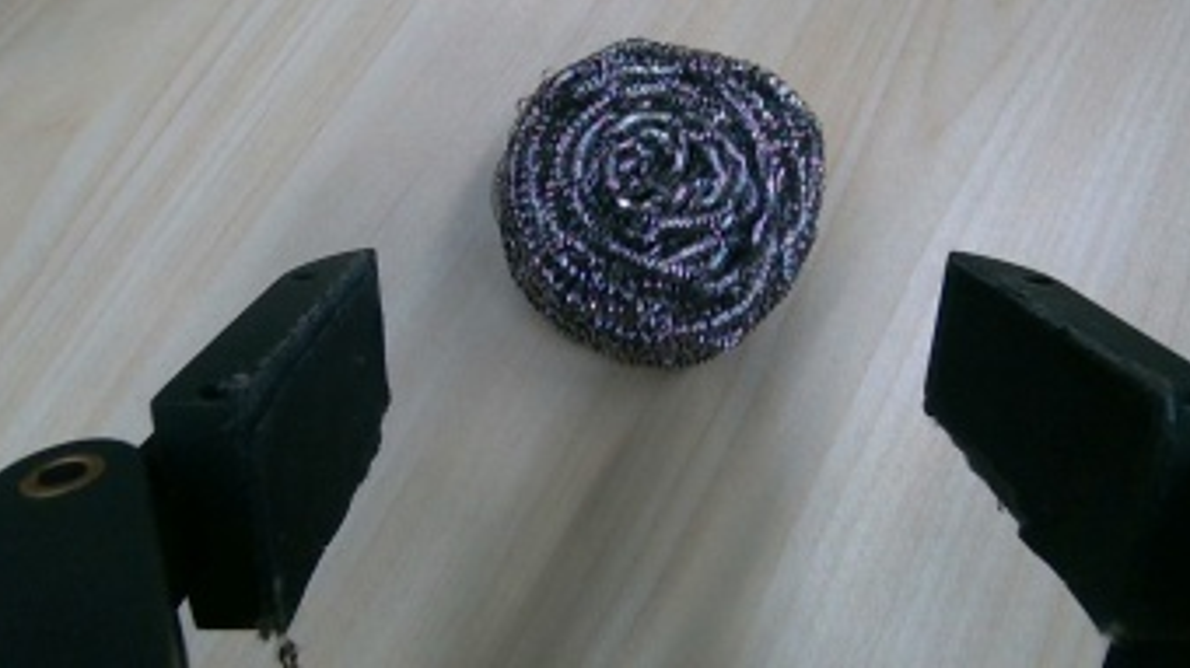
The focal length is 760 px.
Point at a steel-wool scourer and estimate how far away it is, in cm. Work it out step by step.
Location: (659, 201)
Endpoints: (506, 151), (808, 252)
Size in the image = sqrt((808 - 506)^2 + (252 - 151)^2) = 318 px
Real size ≈ 5.4 cm
Depth = focal length * real size / size in the image = 760 * 5.4 / 318 = 12.9 cm
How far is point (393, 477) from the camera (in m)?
0.148
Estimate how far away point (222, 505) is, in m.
0.067
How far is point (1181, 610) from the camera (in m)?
0.068
